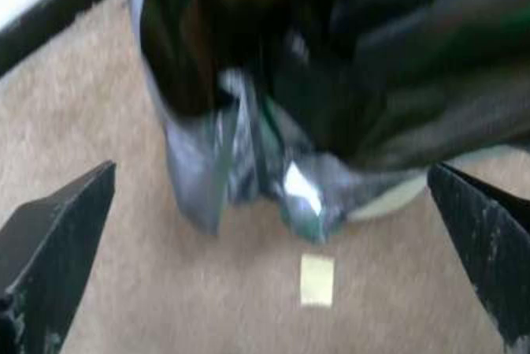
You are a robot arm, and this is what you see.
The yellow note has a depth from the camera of 16.8 in.
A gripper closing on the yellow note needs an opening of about 1.5 in.
